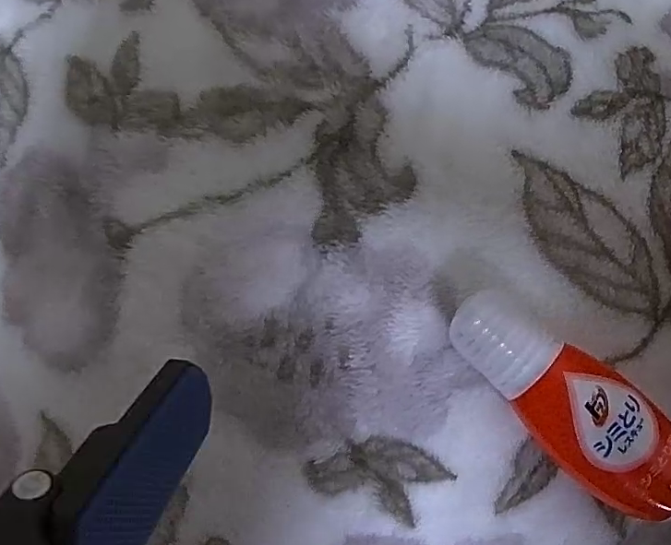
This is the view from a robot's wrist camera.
Could you check if the floral fleece cloth seen at x=246, y=10 is closer to the camera than 80 mm?
Answer:
No.
What's the camera depth reading for the spot at x=414, y=415? Reply in plain English.
Answer:
The depth is 138 mm.
Based on this photo, what's the distance between the spot at x=114, y=38 and the floral fleece cloth seen at x=246, y=10? Reply in plain English.
Answer:
Roughly 43 mm in a straight line.
Please tell me the depth of the orange bottle seen at x=593, y=425 as seen from the camera. Reply in plain English.
Answer:
Close to 116 mm.
What distance separates the spot at x=371, y=1 from the camera? Reply in plain English.
Answer:
Depth: 151 mm.
Give me the depth of the spot at x=114, y=38. Reply in plain English.
Answer:
Estimated at 156 mm.
Verify: the spot at x=107, y=469 has smaller depth from the camera than the spot at x=41, y=27.
Answer:
Yes.
